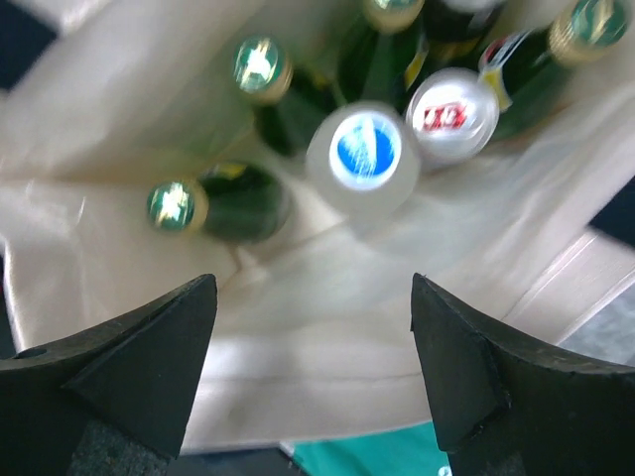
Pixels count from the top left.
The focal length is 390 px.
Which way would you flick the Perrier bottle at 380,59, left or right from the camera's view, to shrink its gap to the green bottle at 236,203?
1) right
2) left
2)
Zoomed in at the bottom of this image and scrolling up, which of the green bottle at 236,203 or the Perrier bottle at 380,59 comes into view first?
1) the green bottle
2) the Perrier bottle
1)
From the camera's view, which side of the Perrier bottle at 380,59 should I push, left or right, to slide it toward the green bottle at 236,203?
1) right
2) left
1)
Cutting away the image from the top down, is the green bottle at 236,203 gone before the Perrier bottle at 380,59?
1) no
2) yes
1)
